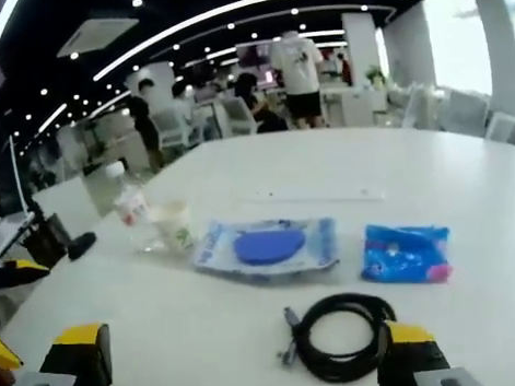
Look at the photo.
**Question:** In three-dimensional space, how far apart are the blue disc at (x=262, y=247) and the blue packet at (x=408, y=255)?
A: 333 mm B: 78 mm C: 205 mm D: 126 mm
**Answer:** C

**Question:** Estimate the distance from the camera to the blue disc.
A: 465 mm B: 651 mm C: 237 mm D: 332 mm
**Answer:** D

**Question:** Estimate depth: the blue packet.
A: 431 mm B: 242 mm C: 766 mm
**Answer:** B

